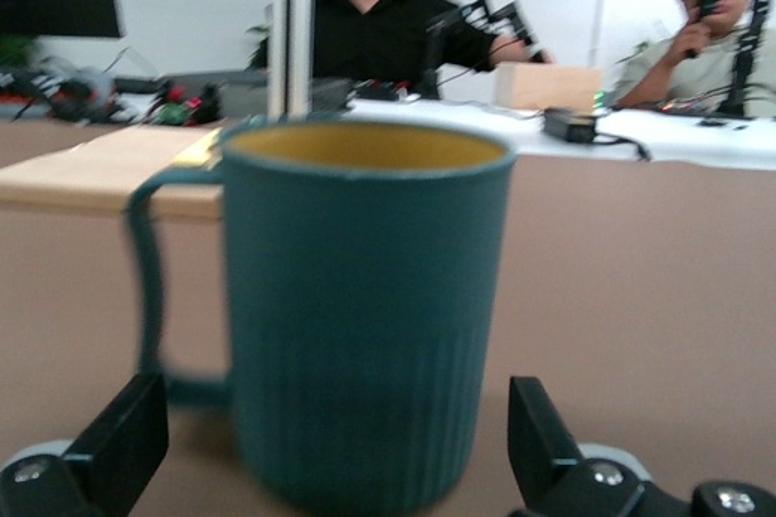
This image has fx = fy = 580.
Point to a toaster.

No toaster in view, so I can't say.

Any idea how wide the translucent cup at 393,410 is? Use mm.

I'd need a view that shows the translucent cup, and this one doesn't.

